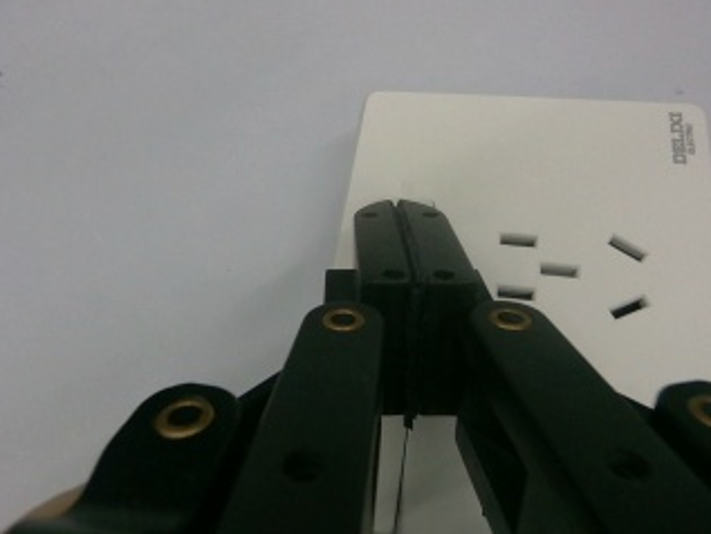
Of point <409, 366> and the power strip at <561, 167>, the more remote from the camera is the power strip at <561, 167>.
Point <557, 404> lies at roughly 2.4 inches from the camera.
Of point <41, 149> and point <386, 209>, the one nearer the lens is point <386, 209>.
